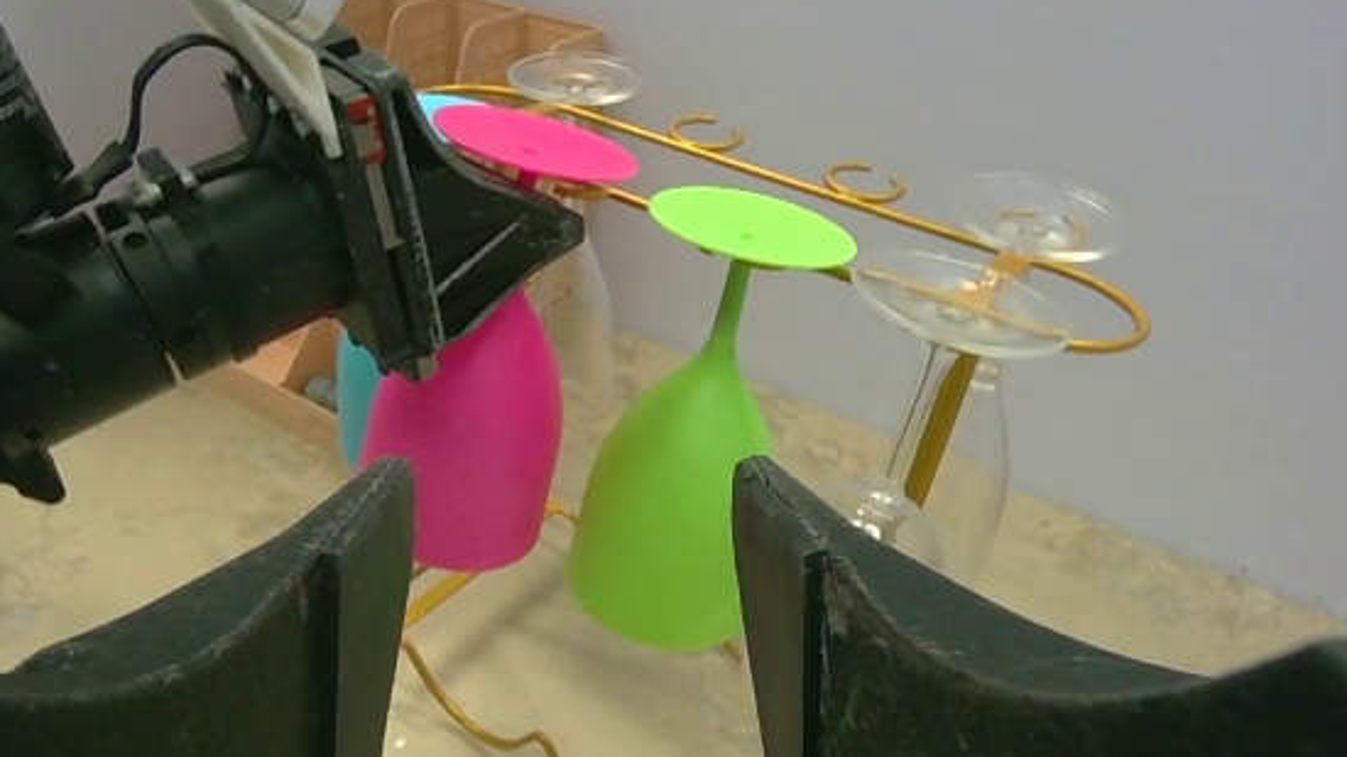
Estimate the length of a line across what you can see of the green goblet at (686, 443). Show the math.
Real size: about 18.0 cm
Endpoints: (629, 636), (761, 197)
Size in pixels = sqrt((761 - 629)^2 + (636 - 197)^2) = 458 px
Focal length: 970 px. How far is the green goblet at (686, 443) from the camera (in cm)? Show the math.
Distance = focal length * real size / size in pixels = 970 * 18.0 / 458 = 38.1 cm
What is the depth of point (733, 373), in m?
0.365
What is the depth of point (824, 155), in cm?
76.5
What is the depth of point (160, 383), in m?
0.268
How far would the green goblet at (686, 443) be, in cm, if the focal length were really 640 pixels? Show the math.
Distance = focal length * real size / size in pixels = 640 * 18.0 / 458 = 25.2 cm
